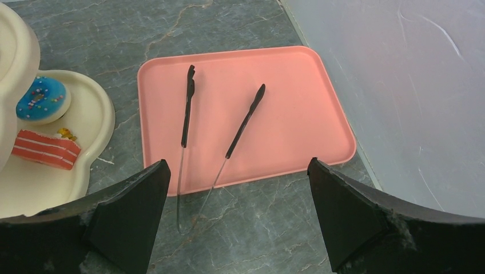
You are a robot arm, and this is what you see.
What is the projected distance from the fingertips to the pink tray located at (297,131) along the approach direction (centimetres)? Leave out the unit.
16.6
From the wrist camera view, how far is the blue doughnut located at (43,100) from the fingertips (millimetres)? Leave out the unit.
315
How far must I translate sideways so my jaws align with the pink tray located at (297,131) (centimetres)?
8.7 to the right
